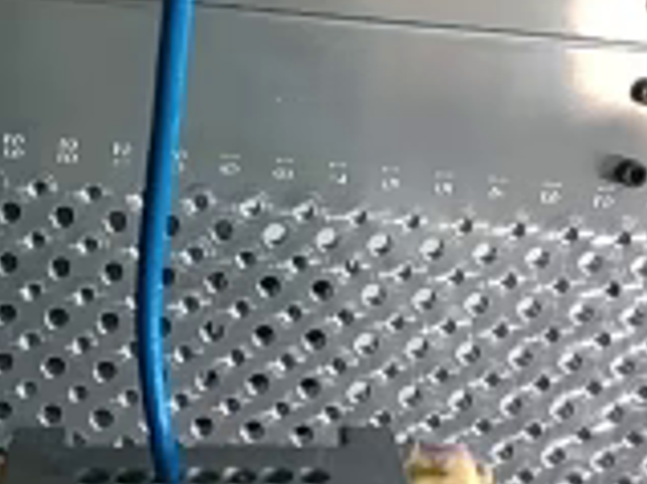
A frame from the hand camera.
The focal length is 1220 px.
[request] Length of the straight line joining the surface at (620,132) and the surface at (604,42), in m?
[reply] about 0.030 metres
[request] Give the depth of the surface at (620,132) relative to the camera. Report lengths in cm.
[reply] about 43.0 centimetres
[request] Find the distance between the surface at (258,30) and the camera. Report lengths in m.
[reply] about 0.408 metres
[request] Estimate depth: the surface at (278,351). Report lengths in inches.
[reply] about 17.0 inches
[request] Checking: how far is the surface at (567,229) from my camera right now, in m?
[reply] about 0.436 metres
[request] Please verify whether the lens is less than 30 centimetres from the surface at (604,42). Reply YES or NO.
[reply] NO
